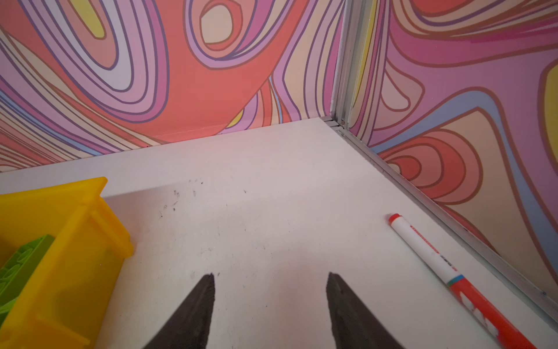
In the gripper's forward direction, the gap from the tips to the yellow bin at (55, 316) measures 11 millimetres.
The left/right gap between the gripper fingers and the yellow bin measures 131 millimetres left.
